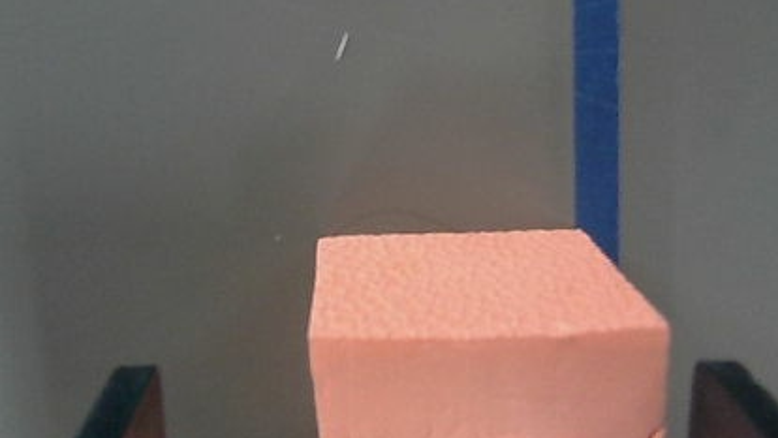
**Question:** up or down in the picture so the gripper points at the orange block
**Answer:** up

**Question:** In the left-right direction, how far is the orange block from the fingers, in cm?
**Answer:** right by 0.9

